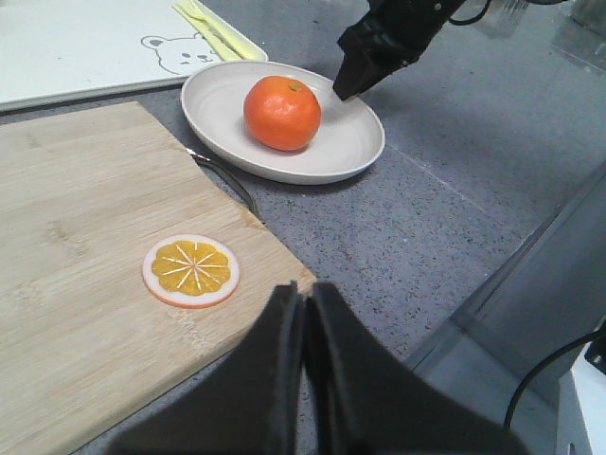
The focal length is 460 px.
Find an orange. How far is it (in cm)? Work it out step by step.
Position in the image: (282, 113)
Edges: (247, 95), (317, 130)
Size in pixels = sqrt((317 - 247)^2 + (130 - 95)^2) = 78 px
Real size: about 7.0 cm
Depth = focal length * real size / size in pixels = 460 * 7.0 / 78 = 41.3 cm
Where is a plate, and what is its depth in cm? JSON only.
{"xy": [347, 142], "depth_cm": 47.5}
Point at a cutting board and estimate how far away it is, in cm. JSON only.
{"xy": [99, 184], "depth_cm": 32.7}
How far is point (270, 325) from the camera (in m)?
0.098
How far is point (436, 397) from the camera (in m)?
0.069
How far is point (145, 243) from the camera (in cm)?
29.9
